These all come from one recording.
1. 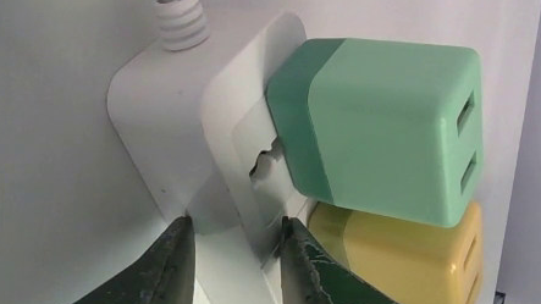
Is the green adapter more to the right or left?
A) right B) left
A)
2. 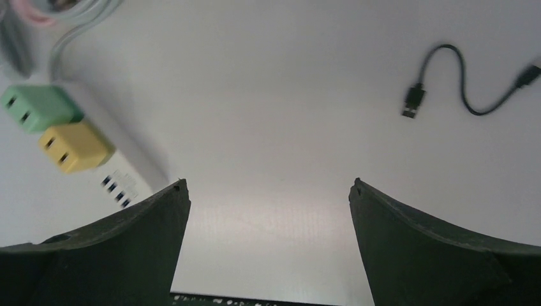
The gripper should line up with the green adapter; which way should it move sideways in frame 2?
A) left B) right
A)
